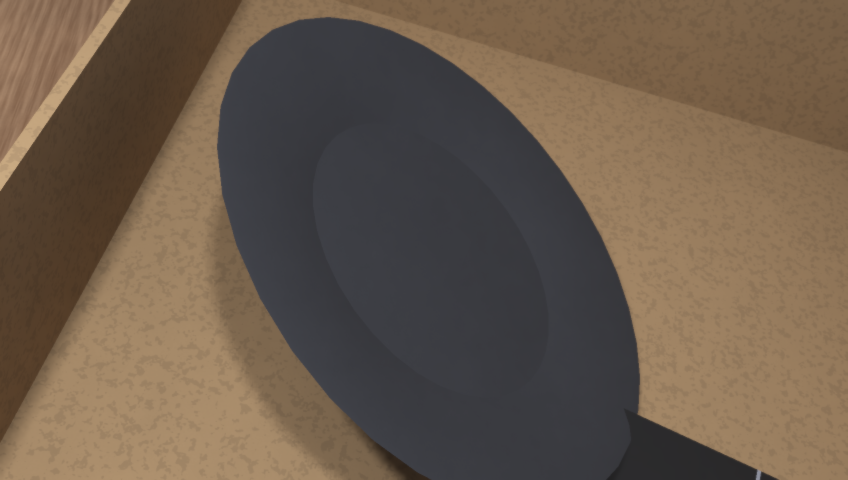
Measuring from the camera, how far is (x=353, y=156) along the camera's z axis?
1.382 feet

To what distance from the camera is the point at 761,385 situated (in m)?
0.482

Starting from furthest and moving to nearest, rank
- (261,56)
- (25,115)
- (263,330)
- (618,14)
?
1. (618,14)
2. (25,115)
3. (263,330)
4. (261,56)

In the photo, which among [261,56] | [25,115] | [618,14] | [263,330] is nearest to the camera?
[261,56]

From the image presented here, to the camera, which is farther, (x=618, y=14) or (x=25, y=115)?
(x=618, y=14)

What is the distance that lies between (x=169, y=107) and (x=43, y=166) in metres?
0.153

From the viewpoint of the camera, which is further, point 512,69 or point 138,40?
point 512,69

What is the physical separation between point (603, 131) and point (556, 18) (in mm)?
73

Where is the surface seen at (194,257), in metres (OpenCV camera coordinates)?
(-0.105, 0.008, 0.458)

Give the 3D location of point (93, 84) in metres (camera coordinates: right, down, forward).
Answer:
(-0.122, -0.058, 0.369)

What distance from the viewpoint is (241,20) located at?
0.575m

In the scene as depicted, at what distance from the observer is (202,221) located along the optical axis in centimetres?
47.2

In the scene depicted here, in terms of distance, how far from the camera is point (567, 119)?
1.908 ft

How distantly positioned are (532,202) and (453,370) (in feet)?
0.414

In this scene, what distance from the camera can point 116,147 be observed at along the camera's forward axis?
42.1 centimetres

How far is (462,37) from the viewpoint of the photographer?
2.002ft

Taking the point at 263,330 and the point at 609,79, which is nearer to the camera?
the point at 263,330

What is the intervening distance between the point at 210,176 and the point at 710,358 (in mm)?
261

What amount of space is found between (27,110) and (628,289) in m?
0.315

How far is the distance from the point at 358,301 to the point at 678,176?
26.4 centimetres

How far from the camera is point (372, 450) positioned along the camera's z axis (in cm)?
41.3

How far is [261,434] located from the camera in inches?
16.01

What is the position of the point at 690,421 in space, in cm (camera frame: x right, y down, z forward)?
(12.3, 8.3, 45.8)
